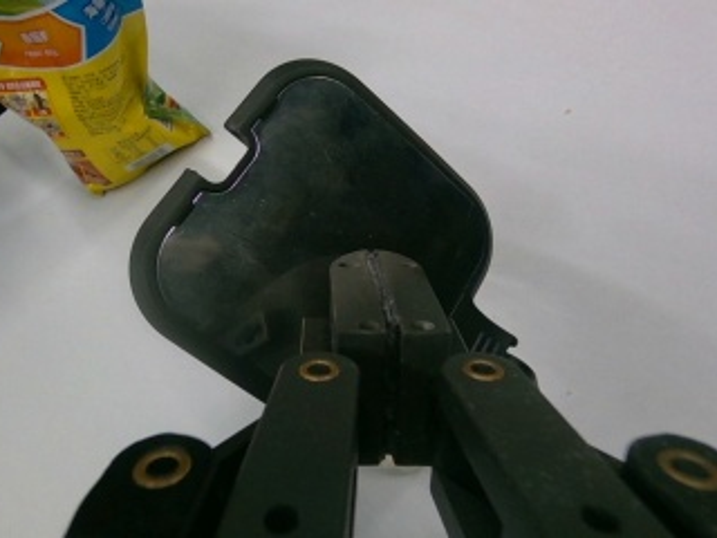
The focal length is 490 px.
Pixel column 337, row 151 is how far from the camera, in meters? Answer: It's 0.124 m away.
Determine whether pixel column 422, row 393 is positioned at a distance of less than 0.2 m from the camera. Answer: Yes
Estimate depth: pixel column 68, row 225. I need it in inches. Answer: About 13.3 in.
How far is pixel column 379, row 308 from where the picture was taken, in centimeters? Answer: It's 9.0 cm away.
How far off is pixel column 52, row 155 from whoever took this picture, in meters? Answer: Approximately 0.386 m.
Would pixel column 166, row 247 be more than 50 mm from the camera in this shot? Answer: Yes
